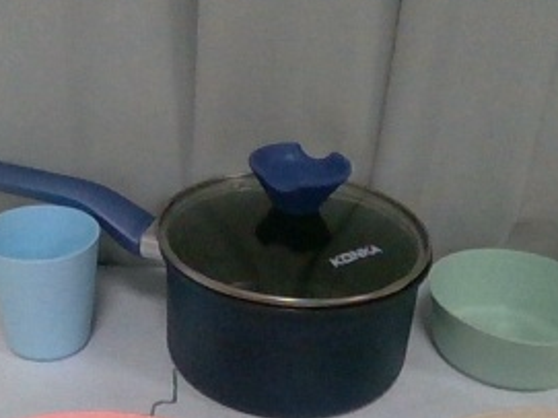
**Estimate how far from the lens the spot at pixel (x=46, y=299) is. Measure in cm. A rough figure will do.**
The spot at pixel (x=46, y=299) sits about 50 cm away.

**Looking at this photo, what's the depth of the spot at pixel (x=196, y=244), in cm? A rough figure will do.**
50 cm from the camera.

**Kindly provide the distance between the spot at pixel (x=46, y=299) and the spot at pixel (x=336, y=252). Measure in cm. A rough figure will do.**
~18 cm

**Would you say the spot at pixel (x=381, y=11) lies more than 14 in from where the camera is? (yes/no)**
yes

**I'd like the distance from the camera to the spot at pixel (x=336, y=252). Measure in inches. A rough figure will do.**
I'd estimate 19 in.

